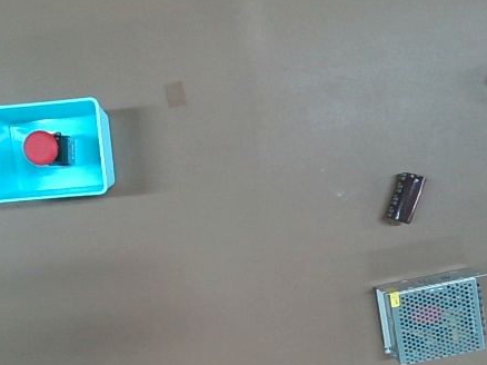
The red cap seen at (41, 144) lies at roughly 47.7cm from the camera.
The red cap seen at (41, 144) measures 3.7cm across.
